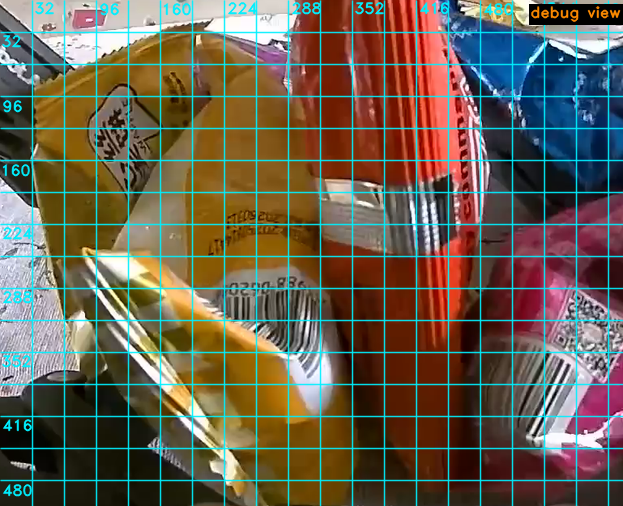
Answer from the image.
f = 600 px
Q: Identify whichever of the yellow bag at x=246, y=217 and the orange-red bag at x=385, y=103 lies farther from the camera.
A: The yellow bag.
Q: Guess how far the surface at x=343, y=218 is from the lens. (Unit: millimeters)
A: 84 millimeters.
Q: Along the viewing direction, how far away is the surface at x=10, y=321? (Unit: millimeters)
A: 171 millimeters.
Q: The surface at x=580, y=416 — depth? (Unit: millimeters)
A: 77 millimeters.
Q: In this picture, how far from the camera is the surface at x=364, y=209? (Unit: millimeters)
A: 81 millimeters.
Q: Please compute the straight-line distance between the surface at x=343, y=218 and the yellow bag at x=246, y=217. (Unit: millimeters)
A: 19 millimeters.
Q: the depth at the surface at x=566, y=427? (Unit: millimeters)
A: 77 millimeters.
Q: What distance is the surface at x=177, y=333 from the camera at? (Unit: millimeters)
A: 77 millimeters.
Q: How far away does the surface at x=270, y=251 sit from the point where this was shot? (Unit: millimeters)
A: 92 millimeters.
